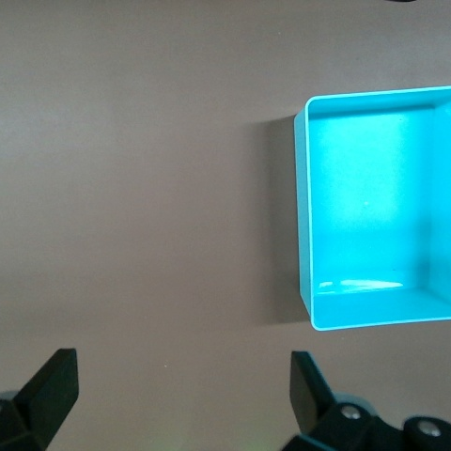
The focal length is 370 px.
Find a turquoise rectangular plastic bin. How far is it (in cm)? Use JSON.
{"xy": [392, 162], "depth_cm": 57.9}
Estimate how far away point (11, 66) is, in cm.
54.5
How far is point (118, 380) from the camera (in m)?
0.642
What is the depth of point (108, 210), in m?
0.587
